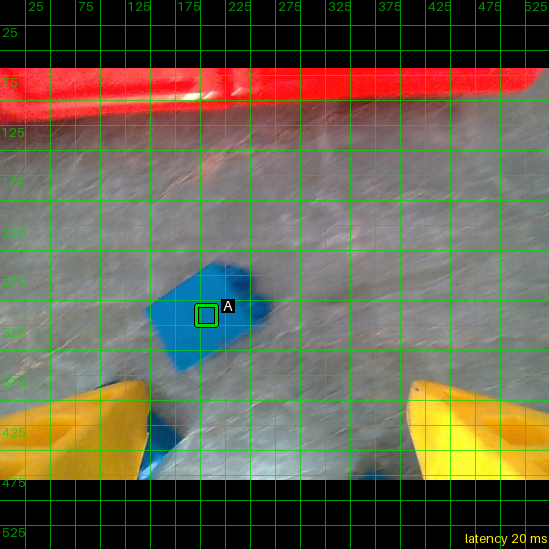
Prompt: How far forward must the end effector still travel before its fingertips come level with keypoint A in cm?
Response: Around 4.8 cm forward.

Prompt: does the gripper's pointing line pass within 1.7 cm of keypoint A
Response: no

